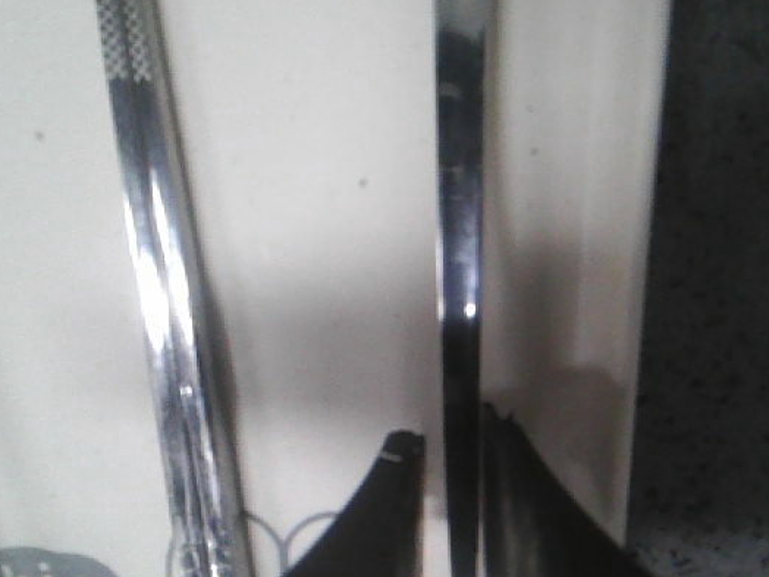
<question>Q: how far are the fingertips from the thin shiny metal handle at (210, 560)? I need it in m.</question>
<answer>0.061 m</answer>
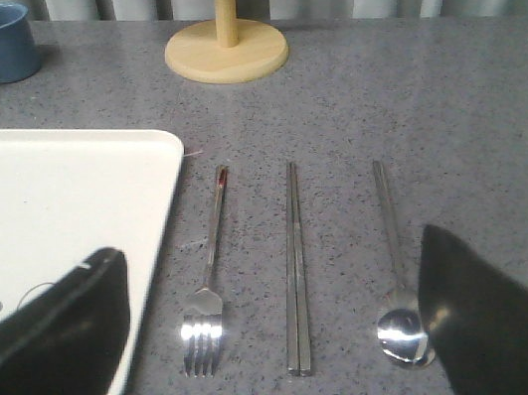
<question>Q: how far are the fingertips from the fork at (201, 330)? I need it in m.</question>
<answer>0.206 m</answer>
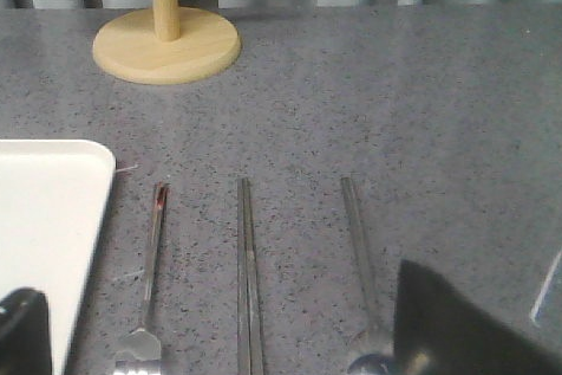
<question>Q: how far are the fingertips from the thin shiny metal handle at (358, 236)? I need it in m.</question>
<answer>0.279 m</answer>
